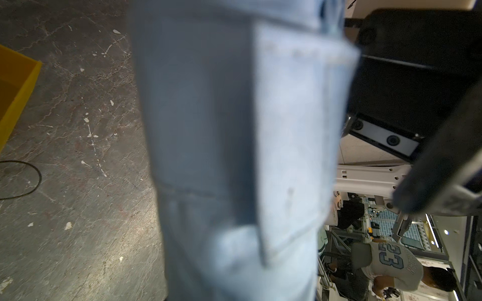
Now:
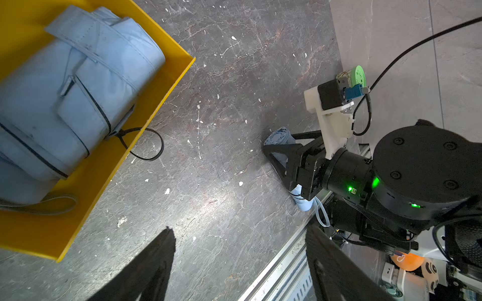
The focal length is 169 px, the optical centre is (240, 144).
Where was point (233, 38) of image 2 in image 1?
[116, 31]
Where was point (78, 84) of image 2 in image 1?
out of view
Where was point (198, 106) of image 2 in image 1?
[86, 119]
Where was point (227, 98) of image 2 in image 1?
[125, 102]
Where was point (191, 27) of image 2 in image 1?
[45, 23]
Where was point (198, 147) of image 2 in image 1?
[99, 164]
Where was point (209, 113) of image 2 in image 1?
[105, 123]
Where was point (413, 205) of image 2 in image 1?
moved
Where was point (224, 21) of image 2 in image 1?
[97, 12]
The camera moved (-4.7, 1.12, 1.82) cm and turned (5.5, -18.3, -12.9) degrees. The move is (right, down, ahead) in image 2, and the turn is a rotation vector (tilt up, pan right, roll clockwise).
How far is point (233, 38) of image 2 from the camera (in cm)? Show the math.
In image 1: (116, 31)
Lens distortion: small, but non-square pixels can throw off triangulation
Depth by eye ≈ 28.2 cm
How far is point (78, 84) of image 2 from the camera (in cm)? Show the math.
In image 1: out of view, so can't triangulate
Depth by eye ≈ 13.1 cm
